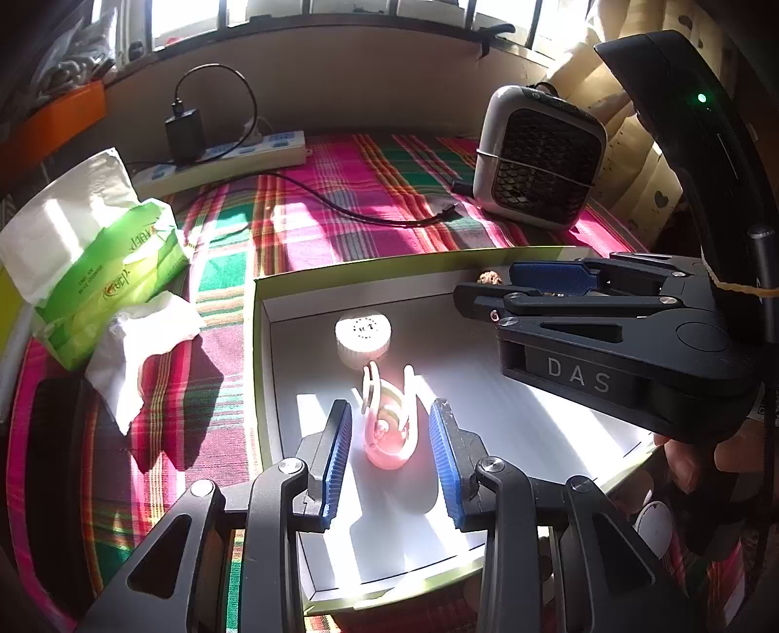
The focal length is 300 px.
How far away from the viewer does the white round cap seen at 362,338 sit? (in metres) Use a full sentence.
The z-distance from the camera to the white round cap seen at 362,338 is 0.142 metres.

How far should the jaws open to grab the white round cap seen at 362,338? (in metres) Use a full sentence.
The span of the white round cap seen at 362,338 from edge to edge is 0.026 metres.

